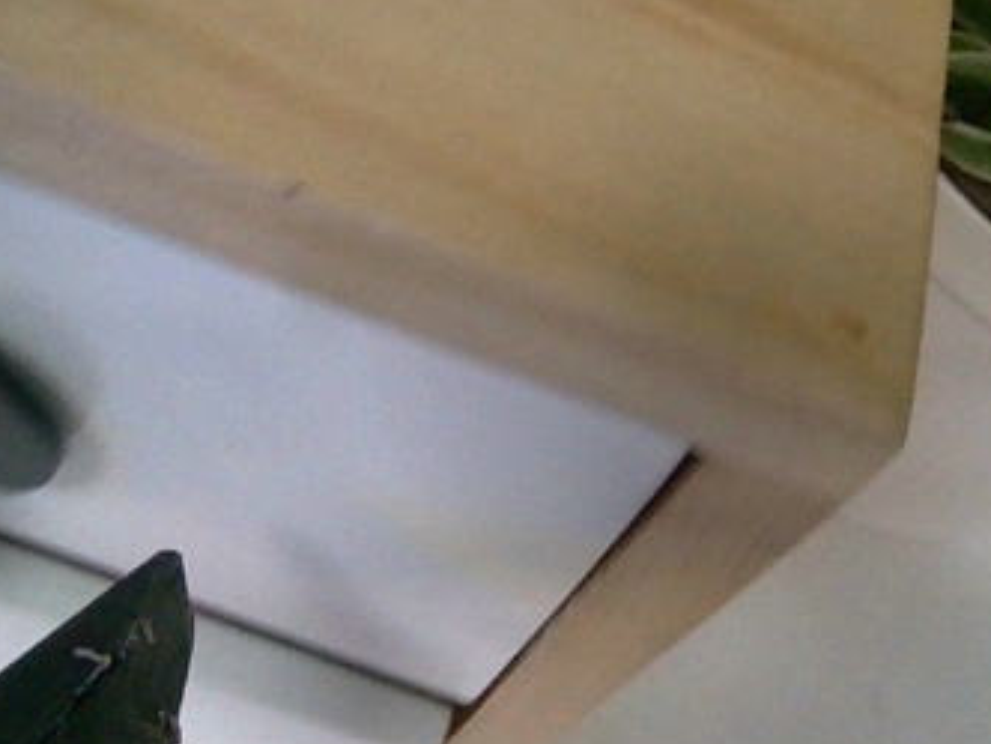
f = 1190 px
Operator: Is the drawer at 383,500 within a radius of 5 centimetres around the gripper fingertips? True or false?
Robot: true
